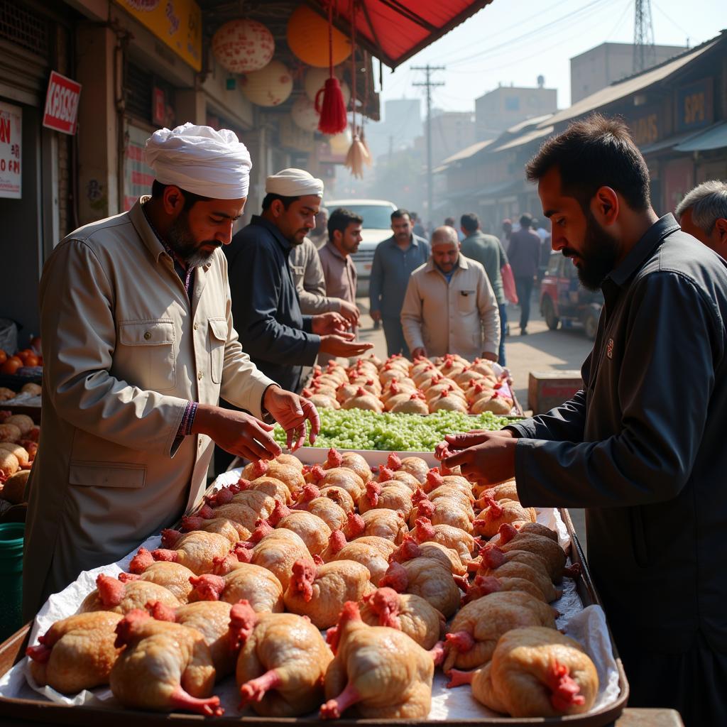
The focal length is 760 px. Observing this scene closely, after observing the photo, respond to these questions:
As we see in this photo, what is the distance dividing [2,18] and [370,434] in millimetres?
3893

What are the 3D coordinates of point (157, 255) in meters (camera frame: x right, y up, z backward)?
(-0.70, 0.37, -2.56)

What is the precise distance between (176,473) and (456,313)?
14.9 ft

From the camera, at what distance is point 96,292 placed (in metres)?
2.39

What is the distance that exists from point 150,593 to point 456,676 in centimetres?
81

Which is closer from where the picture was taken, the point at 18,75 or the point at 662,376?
the point at 662,376

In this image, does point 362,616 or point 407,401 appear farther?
point 407,401

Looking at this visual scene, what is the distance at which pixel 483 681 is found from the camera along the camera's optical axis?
1.70 meters

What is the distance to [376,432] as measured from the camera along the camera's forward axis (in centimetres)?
409

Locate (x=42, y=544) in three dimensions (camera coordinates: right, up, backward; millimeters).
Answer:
(-1070, -606, -2525)

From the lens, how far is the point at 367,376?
18.7 ft

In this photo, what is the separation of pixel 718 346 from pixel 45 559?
2.16 m

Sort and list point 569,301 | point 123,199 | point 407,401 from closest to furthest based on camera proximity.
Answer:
point 407,401 → point 123,199 → point 569,301

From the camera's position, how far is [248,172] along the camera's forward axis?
281 cm

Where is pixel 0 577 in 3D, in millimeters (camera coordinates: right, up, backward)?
(-1620, -955, -3373)

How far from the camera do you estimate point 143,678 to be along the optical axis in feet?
5.21

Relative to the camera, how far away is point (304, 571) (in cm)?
202

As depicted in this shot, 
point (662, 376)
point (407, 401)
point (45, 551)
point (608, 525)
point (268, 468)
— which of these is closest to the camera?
point (662, 376)

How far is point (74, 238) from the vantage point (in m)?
2.43

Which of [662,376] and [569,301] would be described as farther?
[569,301]

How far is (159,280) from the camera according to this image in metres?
2.59

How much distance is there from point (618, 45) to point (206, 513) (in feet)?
156

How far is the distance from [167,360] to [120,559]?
26.6 inches
